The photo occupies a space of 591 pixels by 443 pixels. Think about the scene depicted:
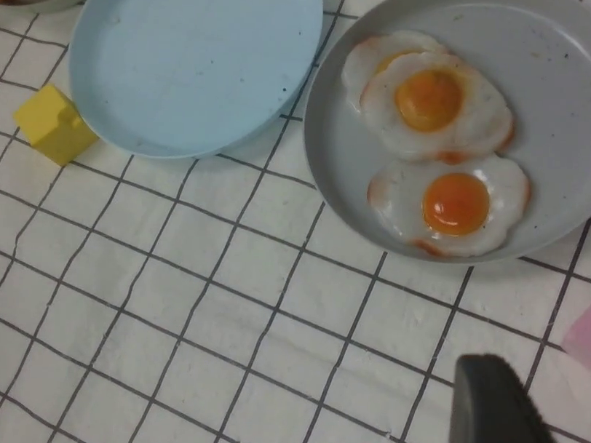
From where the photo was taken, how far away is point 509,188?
0.37 m

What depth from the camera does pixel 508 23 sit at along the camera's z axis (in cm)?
41.3

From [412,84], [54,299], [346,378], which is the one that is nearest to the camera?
[346,378]

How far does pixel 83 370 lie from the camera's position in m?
0.41

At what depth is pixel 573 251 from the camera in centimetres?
35.9

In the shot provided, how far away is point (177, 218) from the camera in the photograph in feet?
1.42

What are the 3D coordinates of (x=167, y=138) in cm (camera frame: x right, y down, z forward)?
(-8.8, -5.7, 45.4)

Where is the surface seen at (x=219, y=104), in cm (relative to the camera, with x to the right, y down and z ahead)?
(-5.2, -8.0, 45.2)

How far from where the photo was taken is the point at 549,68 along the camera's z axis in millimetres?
397

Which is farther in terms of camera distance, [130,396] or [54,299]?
[54,299]

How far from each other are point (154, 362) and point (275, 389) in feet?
0.26

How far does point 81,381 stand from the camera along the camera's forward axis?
1.345ft

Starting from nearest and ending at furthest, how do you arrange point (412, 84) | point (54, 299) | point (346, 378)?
1. point (346, 378)
2. point (412, 84)
3. point (54, 299)

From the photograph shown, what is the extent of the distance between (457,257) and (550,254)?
49mm

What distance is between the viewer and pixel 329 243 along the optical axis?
397mm

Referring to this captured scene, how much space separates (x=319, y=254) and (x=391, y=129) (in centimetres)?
8.5

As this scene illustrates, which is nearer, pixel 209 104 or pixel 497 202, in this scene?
pixel 497 202

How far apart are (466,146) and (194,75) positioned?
0.20m

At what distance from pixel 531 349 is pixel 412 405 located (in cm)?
6.9

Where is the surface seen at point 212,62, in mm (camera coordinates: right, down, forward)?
(-58, -111, 465)

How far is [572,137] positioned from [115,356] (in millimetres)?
301

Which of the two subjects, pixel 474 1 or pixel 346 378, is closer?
pixel 346 378

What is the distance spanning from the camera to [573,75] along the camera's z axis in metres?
0.39
